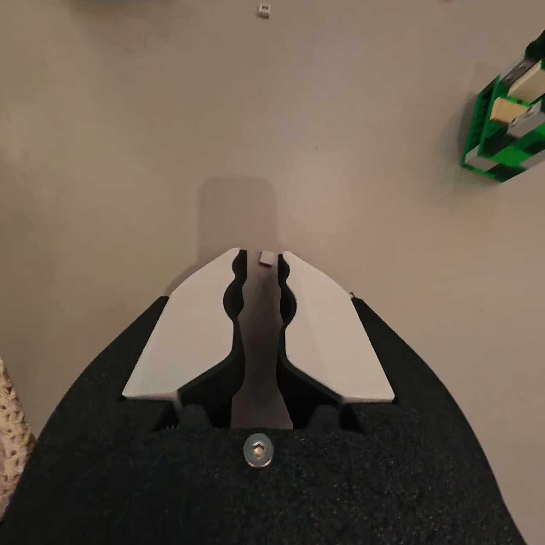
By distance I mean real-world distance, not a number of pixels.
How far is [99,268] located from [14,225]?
55 millimetres

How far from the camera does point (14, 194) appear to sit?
0.144 meters

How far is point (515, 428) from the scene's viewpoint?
157 mm

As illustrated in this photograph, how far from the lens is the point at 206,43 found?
177 millimetres

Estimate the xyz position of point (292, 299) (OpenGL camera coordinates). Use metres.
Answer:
(0.007, -0.010, -0.094)

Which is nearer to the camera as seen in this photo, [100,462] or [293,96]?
[100,462]

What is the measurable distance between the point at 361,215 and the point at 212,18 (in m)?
0.176

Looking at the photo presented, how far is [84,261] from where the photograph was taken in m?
0.143

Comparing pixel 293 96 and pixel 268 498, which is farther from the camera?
pixel 293 96

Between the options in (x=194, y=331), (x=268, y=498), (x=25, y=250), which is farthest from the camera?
(x=25, y=250)

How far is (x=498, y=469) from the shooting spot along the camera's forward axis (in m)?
0.152

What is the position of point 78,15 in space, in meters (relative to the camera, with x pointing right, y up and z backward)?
(-0.132, 0.175, -0.169)

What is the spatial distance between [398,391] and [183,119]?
18.7cm

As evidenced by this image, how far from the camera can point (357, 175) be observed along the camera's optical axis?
6.86 inches

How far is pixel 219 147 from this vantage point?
0.166 metres

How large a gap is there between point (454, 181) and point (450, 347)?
0.365 feet

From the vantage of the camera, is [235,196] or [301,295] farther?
[235,196]

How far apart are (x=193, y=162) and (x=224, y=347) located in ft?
0.434

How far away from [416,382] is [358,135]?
0.167 m

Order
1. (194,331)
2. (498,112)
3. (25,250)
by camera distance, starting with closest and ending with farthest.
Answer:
(194,331) → (25,250) → (498,112)

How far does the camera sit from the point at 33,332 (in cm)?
13.4

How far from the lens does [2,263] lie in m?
0.137

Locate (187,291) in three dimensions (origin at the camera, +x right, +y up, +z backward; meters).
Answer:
(-0.032, -0.007, -0.095)
